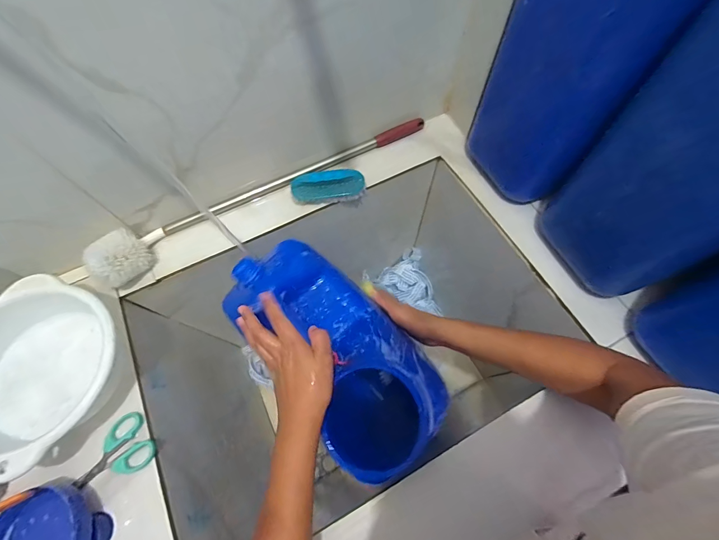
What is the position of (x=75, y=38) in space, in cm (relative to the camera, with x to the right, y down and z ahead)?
(-27.7, -22.6, 32.6)

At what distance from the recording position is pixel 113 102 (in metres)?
0.381

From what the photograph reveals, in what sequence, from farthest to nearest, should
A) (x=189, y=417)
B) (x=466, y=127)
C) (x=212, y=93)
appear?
(x=466, y=127)
(x=189, y=417)
(x=212, y=93)

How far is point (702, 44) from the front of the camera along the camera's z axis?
0.278 metres

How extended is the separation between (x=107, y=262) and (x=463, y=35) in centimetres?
62.8

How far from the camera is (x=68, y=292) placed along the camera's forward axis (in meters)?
0.431

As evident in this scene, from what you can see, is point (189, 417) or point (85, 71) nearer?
point (85, 71)

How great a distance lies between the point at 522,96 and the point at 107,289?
0.656 m

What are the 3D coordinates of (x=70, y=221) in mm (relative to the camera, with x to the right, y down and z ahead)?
(-412, -69, 475)

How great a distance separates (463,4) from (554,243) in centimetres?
37.6

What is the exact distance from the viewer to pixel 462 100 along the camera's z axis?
58.4 cm

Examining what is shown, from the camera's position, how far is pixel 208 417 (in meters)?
0.586

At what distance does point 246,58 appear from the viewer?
40.7 cm

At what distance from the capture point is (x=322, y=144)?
547mm

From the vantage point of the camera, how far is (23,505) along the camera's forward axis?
403 millimetres

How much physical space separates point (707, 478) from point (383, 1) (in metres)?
0.661

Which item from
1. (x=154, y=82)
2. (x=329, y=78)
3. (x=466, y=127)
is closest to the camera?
(x=154, y=82)

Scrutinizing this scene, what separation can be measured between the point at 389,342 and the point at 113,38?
441 millimetres

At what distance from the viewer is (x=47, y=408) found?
42.4cm

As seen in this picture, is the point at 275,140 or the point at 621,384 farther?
the point at 275,140

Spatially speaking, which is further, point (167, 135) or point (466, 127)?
point (466, 127)

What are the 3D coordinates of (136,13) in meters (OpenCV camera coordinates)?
(-0.224, -0.257, 0.335)

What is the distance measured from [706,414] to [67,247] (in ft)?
2.422
